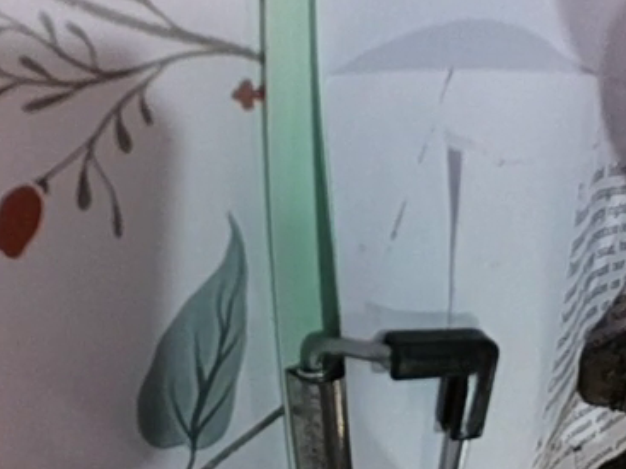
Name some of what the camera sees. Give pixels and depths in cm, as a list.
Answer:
- clip (437,357): 7.4 cm
- folder (292,144): 7.6 cm

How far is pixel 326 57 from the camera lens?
7.5cm

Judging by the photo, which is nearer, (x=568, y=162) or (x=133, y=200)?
(x=133, y=200)

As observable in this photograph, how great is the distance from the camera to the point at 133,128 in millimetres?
67

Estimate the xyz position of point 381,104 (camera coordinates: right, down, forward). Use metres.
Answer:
(0.009, -0.018, 0.080)

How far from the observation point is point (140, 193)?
0.068 metres

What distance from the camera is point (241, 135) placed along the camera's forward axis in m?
0.073

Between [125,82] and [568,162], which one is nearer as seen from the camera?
[125,82]

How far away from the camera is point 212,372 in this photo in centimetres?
7.7

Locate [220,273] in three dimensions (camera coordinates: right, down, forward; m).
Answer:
(-0.012, 0.005, 0.075)

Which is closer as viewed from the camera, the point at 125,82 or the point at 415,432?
the point at 125,82

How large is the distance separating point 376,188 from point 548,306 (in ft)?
0.156

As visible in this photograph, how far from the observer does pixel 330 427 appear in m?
0.079

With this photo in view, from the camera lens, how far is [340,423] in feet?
0.261

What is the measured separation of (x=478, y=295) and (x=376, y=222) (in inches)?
0.99

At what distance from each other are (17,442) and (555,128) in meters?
0.100

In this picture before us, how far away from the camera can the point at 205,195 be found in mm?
72

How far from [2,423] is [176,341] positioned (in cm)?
2.5
